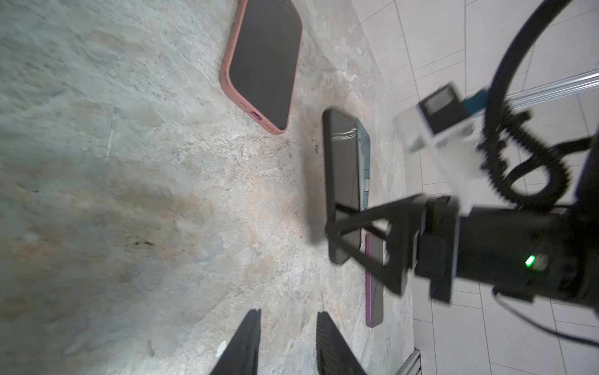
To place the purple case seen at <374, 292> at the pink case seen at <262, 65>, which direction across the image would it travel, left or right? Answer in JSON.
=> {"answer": "left"}
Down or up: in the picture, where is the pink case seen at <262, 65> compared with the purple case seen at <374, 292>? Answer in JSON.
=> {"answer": "up"}
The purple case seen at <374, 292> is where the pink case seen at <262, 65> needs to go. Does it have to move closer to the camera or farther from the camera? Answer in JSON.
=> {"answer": "farther"}
